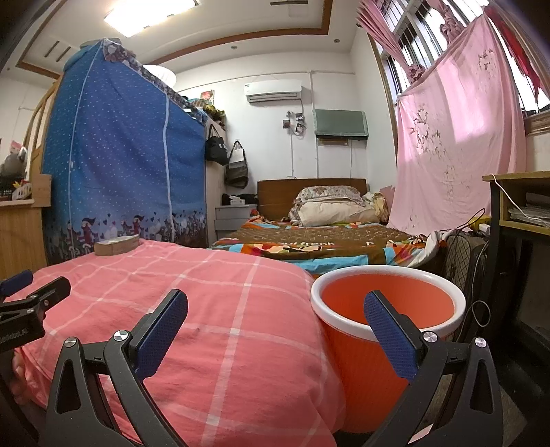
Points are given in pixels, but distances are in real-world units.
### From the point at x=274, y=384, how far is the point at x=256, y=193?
2.72 metres

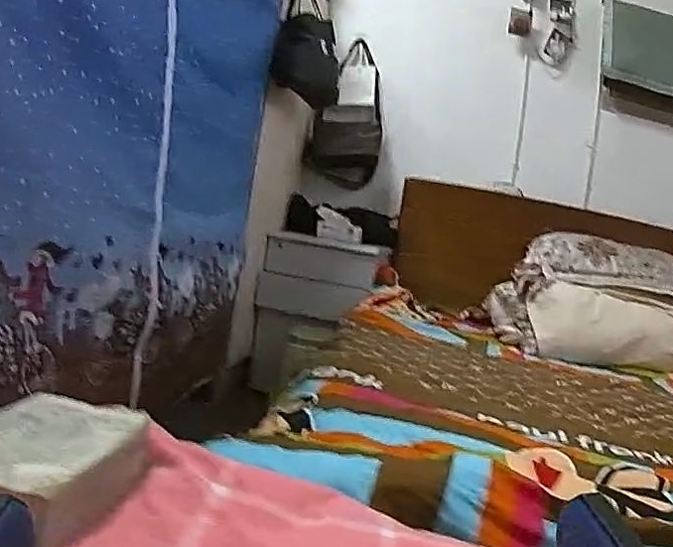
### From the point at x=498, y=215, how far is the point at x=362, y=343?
1.21 metres

